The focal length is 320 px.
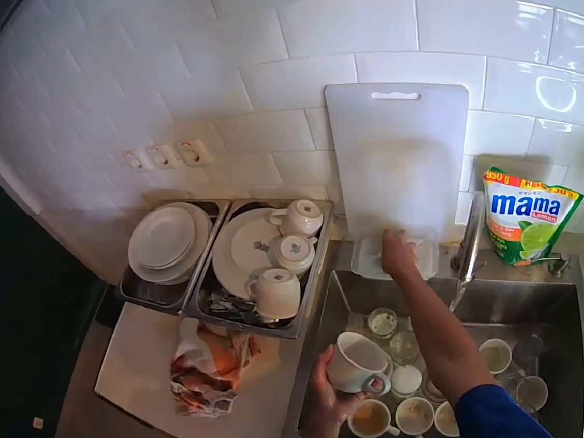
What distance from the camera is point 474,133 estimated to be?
45.0cm

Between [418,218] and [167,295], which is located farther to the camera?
[167,295]

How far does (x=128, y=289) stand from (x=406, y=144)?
29.59 inches

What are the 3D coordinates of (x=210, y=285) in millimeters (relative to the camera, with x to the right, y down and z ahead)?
(-182, 143, 678)

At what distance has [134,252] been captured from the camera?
739 mm

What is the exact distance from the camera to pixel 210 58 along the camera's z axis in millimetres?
499

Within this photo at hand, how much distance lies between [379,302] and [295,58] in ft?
2.109

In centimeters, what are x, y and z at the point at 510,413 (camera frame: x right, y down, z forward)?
(19.0, 17.2, 19.2)

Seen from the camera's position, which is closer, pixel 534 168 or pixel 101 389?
pixel 534 168

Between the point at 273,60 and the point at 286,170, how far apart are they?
278 mm

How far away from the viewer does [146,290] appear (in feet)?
2.573

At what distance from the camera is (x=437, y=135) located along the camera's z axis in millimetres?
476

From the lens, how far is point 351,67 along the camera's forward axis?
45.0 centimetres

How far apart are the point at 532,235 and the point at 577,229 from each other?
21.7 centimetres

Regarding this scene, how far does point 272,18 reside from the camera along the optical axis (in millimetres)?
415

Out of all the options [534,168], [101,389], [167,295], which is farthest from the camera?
[167,295]

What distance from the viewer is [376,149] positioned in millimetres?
540

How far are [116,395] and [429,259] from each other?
77.3cm

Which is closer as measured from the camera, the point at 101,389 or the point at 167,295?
the point at 101,389

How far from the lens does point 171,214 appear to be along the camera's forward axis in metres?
0.778

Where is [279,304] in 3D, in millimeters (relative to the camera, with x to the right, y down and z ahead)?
(-25, 154, 563)

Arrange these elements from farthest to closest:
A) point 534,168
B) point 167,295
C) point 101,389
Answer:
point 167,295, point 101,389, point 534,168

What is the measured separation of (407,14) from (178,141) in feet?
1.785
